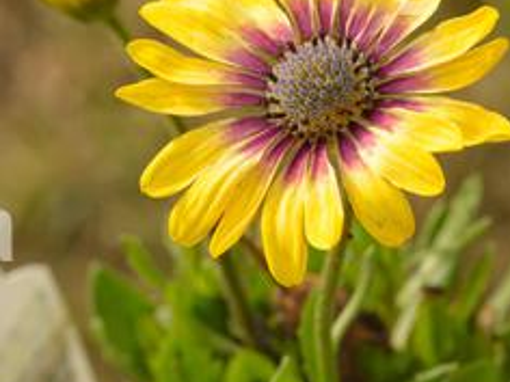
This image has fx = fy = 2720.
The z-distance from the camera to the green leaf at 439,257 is 456 millimetres.
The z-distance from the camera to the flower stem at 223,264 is 412 millimetres.
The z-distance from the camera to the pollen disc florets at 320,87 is 379 millimetres.
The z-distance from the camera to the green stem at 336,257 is 368 millimetres.
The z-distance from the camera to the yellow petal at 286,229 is 357 millimetres.
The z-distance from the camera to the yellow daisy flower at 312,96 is 380 millimetres.
